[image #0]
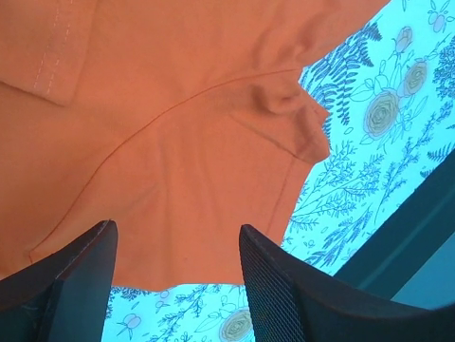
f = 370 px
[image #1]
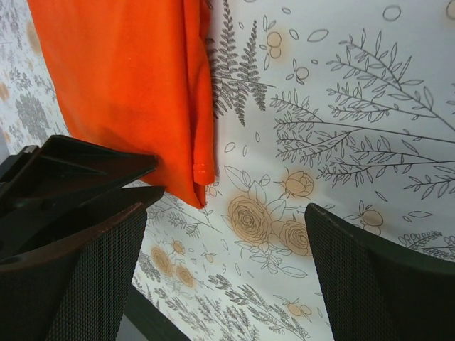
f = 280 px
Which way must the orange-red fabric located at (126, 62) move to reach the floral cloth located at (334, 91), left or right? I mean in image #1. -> Right.
